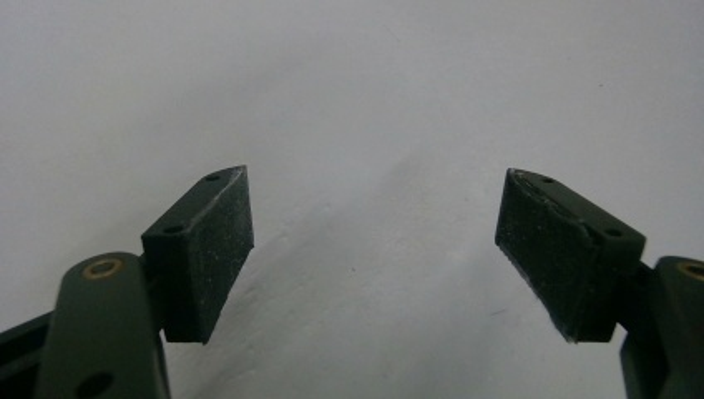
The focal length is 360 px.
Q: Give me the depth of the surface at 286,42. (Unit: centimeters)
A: 16.5 cm from the camera.
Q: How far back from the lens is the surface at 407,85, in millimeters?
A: About 165 mm from the camera.
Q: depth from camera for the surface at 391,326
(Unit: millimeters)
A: I'd say 124 mm.
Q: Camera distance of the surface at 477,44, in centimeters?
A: Roughly 18.0 cm from the viewpoint.
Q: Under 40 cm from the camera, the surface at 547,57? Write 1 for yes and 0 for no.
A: 1
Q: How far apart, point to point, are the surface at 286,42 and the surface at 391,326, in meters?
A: About 0.131 m apart.
